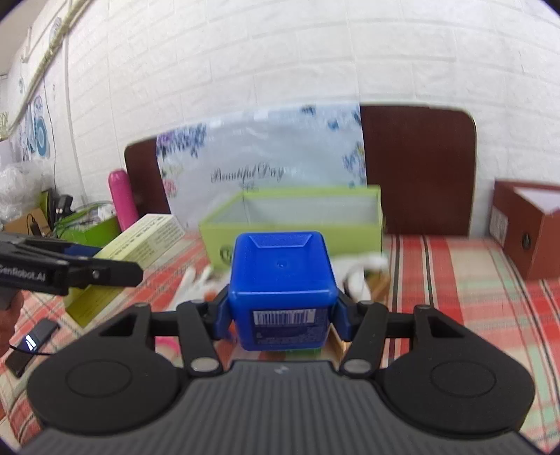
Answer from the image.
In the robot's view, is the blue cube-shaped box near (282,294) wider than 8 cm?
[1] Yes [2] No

[2]

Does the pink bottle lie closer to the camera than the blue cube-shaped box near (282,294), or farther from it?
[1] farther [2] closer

[1]

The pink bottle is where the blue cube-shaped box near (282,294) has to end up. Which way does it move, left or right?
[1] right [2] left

[2]

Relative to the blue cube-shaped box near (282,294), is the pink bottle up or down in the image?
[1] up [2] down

[1]

